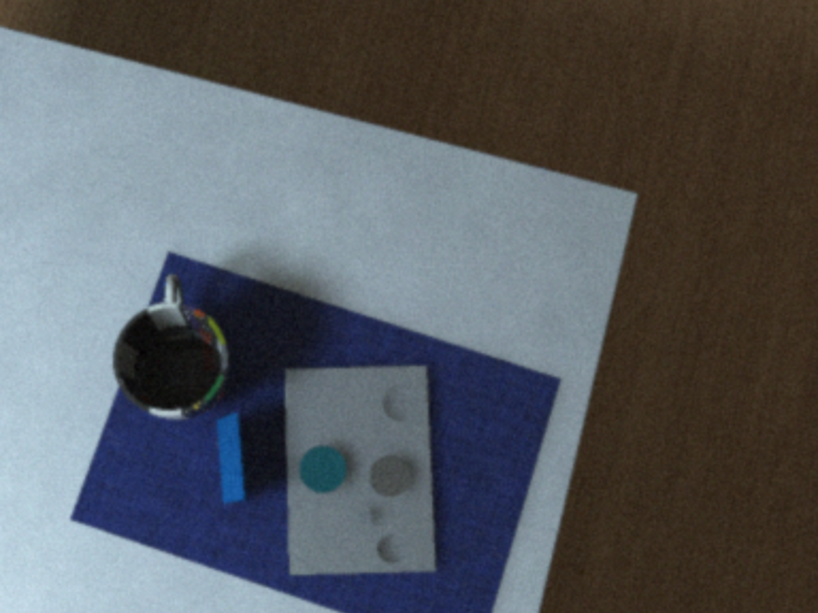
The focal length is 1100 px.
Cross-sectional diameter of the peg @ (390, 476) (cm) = 3.7
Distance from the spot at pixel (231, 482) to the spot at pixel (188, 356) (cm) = 12.6
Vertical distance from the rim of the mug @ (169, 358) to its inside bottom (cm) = 9.4
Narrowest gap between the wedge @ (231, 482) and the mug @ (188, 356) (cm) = 1.2
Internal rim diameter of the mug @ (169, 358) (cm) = 8.8
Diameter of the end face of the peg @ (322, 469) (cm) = 4.3
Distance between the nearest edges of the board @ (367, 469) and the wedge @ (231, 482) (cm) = 3.7
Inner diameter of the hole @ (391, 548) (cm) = 2.5
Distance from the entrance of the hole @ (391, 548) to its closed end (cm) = 0.8
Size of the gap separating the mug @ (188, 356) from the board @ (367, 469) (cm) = 5.2
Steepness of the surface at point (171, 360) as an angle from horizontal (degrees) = 0
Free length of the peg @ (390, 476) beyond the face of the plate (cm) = 0.8
